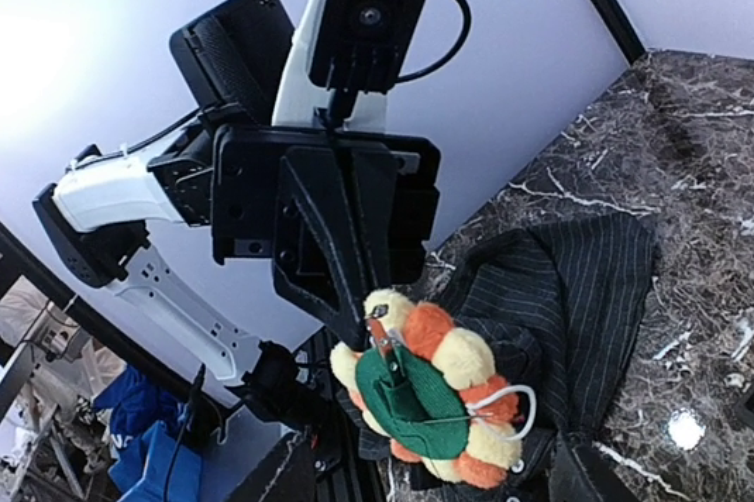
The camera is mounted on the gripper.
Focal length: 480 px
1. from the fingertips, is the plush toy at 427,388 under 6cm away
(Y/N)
Y
